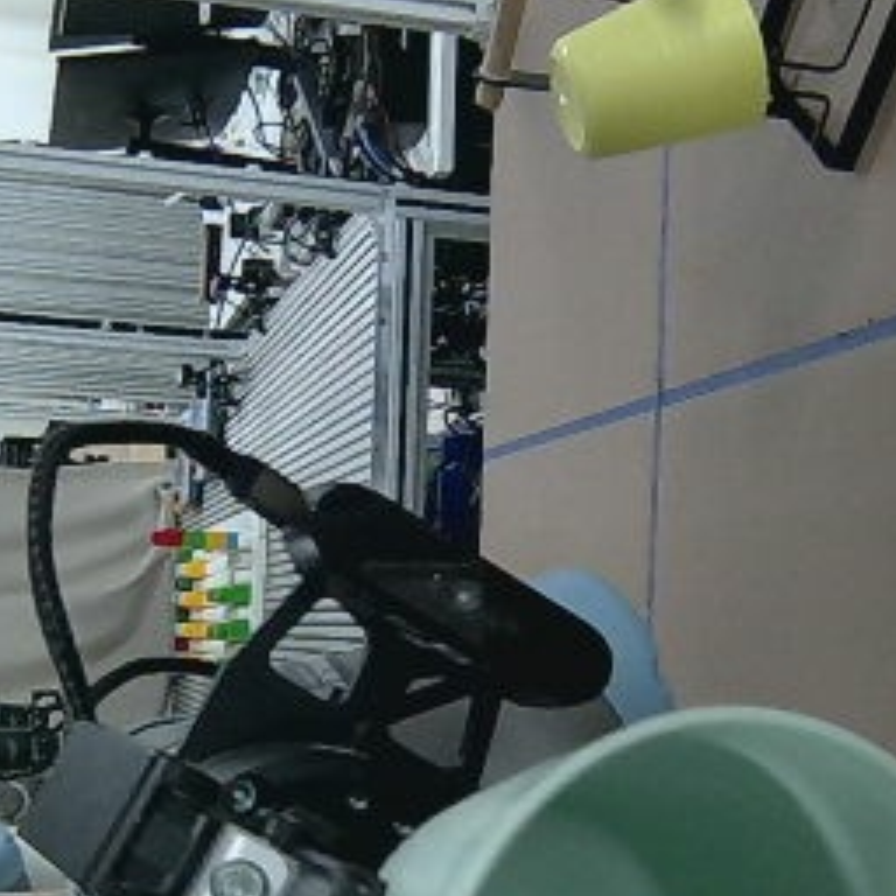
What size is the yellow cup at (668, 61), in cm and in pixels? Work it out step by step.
Real size ≈ 9.5 cm
Opposite edges: (555, 92), (761, 36)
Apparent size = √((761 − 555)² + (92 − 36)²) = 213 px
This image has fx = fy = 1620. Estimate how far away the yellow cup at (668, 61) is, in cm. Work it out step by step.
Distance = focal length × real size ÷ apparent size = 1620 × 9.5 ÷ 213 = 72.3 cm
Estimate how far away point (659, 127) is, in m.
0.74
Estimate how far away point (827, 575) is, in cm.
82.5
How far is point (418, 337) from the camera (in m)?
2.08
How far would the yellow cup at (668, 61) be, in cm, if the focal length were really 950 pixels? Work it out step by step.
Distance = focal length × real size ÷ apparent size = 950 × 9.5 ÷ 213 = 42.4 cm
